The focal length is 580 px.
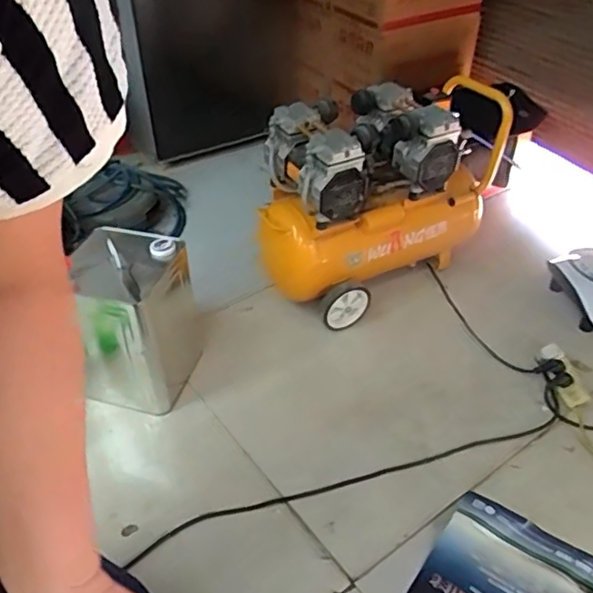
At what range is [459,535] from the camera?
1.131 m

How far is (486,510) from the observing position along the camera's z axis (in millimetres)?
1160

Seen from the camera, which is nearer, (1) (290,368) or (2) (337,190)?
(2) (337,190)

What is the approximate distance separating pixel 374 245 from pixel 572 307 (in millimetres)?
536

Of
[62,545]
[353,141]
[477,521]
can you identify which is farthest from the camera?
[353,141]

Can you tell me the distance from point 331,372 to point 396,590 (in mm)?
566

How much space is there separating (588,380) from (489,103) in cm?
74.1

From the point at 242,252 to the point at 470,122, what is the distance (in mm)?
1117

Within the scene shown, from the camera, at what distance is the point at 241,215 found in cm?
243.1

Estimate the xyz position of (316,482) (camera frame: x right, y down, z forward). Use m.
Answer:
(0.041, 0.389, 1.225)

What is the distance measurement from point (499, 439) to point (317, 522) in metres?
0.441

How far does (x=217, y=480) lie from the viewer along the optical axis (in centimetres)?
124.3

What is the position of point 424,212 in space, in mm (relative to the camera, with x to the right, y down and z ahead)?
(337, -221, 1571)

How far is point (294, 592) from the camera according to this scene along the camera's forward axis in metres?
1.067

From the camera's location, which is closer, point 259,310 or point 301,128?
point 301,128

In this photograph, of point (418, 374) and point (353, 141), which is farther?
point (418, 374)

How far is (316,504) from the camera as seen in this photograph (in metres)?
1.180

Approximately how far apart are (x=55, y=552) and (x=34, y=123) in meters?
0.249

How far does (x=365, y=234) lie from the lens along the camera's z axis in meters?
1.509

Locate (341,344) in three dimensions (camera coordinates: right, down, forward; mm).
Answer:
(121, 129, 1581)

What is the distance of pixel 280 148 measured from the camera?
4.680 ft

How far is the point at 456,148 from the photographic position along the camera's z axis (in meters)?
1.467

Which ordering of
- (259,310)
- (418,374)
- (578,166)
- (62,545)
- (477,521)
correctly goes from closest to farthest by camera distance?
1. (62,545)
2. (477,521)
3. (418,374)
4. (259,310)
5. (578,166)
